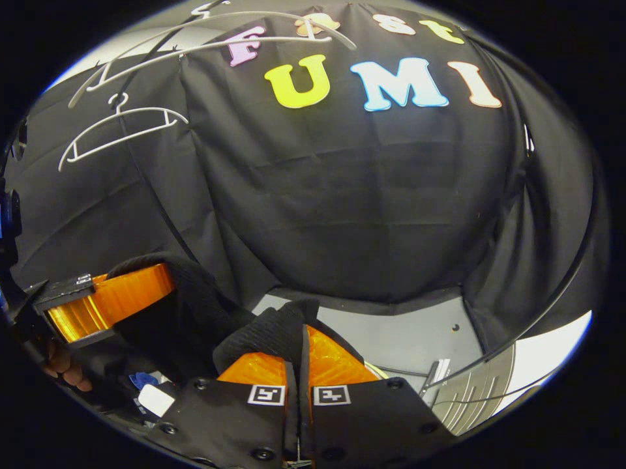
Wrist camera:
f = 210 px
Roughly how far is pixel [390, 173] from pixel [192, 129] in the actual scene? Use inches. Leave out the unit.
35.7
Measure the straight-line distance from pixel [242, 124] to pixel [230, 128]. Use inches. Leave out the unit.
2.4
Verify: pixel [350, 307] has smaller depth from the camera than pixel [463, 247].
no
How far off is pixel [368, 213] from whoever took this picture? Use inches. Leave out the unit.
29.8
